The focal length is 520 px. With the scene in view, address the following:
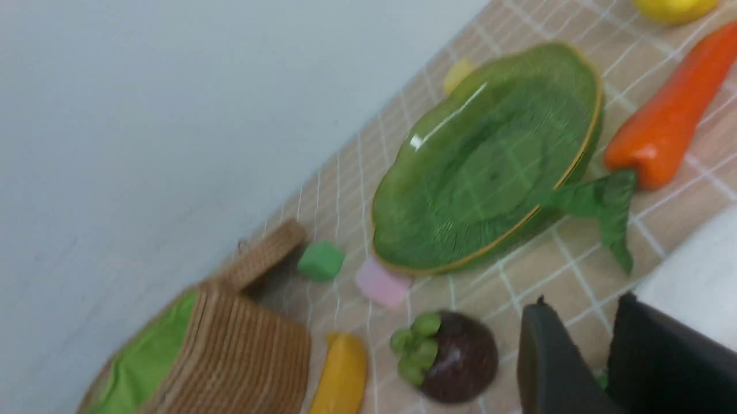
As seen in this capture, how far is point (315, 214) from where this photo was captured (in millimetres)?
768

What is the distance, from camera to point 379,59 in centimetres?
76.7

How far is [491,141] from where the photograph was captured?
20.03 inches

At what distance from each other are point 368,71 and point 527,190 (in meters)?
0.42

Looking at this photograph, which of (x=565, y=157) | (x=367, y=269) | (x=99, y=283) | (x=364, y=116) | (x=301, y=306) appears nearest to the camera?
(x=565, y=157)

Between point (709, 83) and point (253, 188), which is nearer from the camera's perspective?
point (709, 83)

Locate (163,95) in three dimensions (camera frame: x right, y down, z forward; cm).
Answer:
(-31.8, -17.9, 77.1)

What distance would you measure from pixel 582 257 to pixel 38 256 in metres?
0.92

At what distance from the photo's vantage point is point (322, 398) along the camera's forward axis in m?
0.42

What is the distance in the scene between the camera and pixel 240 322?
492 mm

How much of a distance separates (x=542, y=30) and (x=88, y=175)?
70.6 centimetres

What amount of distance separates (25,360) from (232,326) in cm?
84.3

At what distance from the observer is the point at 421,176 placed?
0.54 m

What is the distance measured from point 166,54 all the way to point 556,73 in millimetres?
542

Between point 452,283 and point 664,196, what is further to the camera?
point 452,283

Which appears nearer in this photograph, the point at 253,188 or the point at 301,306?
the point at 301,306

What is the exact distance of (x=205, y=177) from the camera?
2.857ft

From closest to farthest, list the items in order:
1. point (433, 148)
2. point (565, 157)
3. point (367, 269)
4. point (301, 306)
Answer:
point (565, 157) < point (367, 269) < point (433, 148) < point (301, 306)

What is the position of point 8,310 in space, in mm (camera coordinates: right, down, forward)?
(-688, 174, 969)

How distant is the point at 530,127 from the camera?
1.557 feet

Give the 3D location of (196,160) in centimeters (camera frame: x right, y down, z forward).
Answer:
(-29.7, -9.1, 84.7)

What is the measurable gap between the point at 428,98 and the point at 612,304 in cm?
44.1

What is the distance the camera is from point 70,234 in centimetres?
89.8
